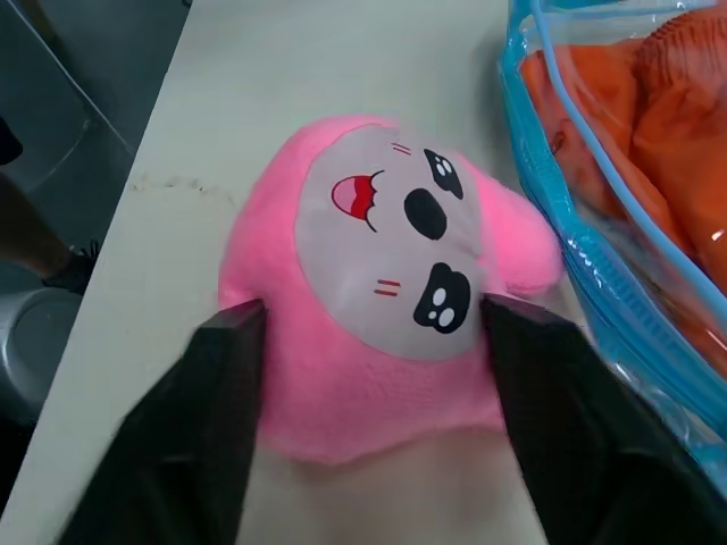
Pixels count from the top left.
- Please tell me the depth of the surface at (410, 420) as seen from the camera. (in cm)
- Approx. 9.7 cm
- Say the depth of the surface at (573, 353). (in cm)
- Approx. 7.0 cm
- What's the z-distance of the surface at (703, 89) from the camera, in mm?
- Approx. 145 mm
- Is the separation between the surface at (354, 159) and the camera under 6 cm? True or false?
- False
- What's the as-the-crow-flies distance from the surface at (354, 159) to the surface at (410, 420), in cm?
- Approx. 6.1 cm
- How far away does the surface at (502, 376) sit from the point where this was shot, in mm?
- Approx. 90 mm
